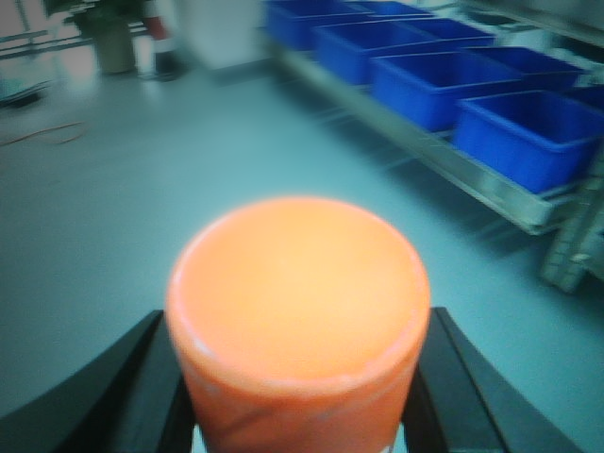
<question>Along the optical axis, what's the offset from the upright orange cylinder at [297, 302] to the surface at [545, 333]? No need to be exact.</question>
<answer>approx. 132 centimeters</answer>
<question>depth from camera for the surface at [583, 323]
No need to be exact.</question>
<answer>approx. 144 centimeters</answer>
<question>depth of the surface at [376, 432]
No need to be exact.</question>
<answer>approx. 9 centimeters</answer>
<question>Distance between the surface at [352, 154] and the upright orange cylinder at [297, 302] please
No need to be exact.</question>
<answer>approx. 221 centimeters</answer>
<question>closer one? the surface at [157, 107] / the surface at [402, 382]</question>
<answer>the surface at [402, 382]</answer>
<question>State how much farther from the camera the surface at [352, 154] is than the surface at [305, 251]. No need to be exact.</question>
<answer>approx. 216 centimeters</answer>
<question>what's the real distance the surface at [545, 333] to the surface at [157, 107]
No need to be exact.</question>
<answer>approx. 225 centimeters</answer>
